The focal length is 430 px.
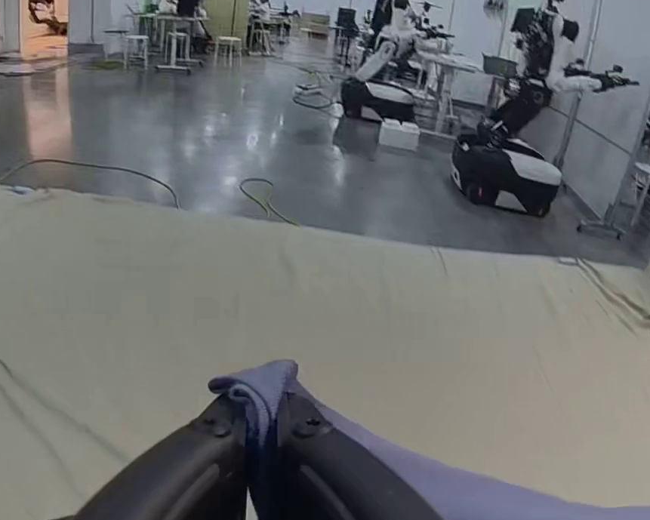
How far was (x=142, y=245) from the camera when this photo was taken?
2.531ft

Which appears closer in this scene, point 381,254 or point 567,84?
point 381,254

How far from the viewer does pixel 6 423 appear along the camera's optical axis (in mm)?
392

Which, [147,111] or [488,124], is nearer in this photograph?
[488,124]

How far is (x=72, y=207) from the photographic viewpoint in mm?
832

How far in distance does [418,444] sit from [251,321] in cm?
31.0

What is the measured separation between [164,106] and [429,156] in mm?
2282

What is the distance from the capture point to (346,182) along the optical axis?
249.2cm

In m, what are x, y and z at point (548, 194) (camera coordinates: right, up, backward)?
(1.393, 0.374, -2.420)

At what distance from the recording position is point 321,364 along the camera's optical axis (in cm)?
61.1

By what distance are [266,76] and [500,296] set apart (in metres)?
4.831

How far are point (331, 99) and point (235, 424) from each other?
4561mm

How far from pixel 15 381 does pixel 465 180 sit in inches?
99.32

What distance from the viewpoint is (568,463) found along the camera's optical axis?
1.684 ft

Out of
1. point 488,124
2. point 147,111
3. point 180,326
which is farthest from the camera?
point 147,111

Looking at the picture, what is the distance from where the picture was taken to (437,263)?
0.908m

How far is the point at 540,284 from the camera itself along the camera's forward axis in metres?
0.900

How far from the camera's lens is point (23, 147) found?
2.269 metres

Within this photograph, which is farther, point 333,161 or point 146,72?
point 146,72

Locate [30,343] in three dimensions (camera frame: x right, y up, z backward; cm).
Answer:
(-41.4, -13.0, -50.7)

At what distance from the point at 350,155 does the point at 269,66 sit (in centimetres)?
330.1

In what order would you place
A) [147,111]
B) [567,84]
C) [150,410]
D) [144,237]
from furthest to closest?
[147,111], [567,84], [144,237], [150,410]

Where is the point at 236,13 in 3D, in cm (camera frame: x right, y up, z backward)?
(-119.2, 352.6, -532.3)
